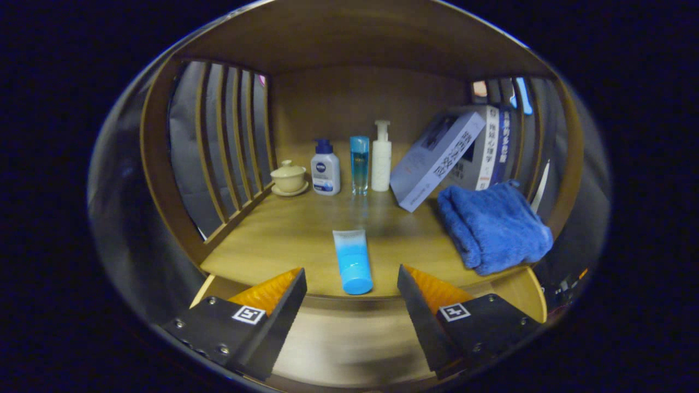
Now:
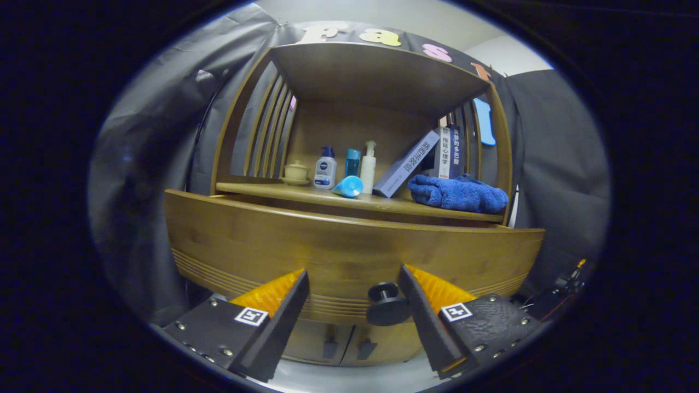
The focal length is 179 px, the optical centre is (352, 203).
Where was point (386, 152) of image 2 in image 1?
[404, 128]
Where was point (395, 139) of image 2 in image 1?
[415, 109]
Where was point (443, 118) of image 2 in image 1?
[480, 83]
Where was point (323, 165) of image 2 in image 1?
[320, 166]
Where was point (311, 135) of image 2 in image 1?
[297, 117]
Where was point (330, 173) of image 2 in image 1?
[332, 177]
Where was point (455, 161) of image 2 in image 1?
[502, 158]
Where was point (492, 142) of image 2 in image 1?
[528, 111]
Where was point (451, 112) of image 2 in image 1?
[494, 79]
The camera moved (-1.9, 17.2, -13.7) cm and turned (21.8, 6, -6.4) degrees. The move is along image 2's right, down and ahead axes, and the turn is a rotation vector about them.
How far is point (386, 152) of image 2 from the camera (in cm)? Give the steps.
Same point in image 1: (404, 128)
Lens distortion: too large to triangulate
Depth by eye ~ 59.6 cm
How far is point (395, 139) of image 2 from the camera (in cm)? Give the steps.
Same point in image 1: (415, 109)
Lens distortion: too large to triangulate
Depth by eye ~ 59.3 cm
